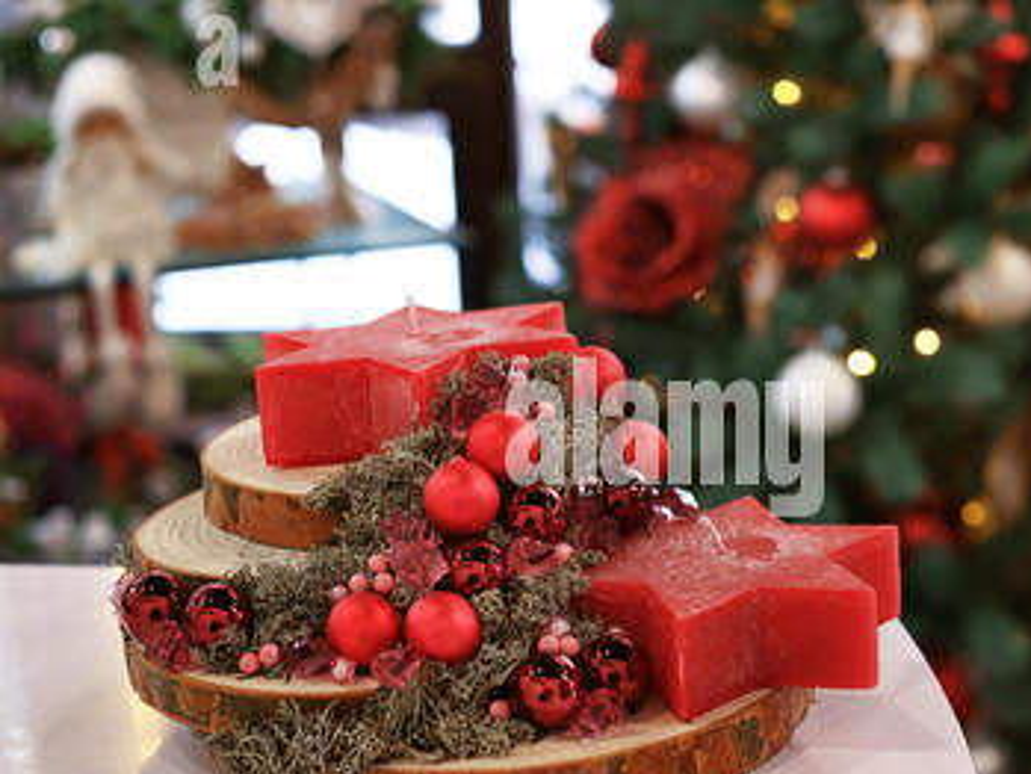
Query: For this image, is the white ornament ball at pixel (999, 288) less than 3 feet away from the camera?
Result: no
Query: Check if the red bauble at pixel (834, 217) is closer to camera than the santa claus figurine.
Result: yes
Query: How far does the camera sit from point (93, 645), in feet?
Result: Approximately 4.3 feet.
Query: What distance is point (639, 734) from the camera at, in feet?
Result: The camera is 3.7 feet from point (639, 734).
